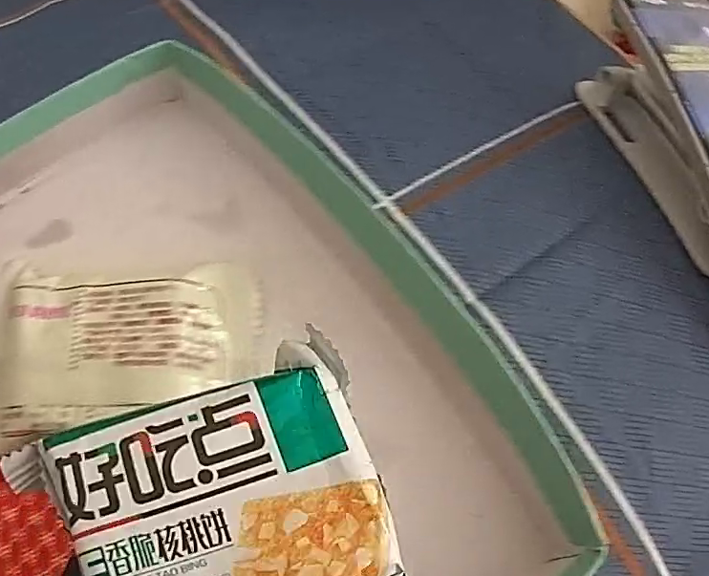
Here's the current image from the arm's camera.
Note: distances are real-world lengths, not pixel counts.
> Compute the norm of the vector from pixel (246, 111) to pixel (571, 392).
14.7 cm.
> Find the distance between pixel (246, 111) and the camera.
20.3 cm.
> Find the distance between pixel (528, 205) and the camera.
22.3 cm.
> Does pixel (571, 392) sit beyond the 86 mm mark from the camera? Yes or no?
Yes.
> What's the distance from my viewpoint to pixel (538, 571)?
15.4 cm.
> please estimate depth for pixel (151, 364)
15.5 cm.
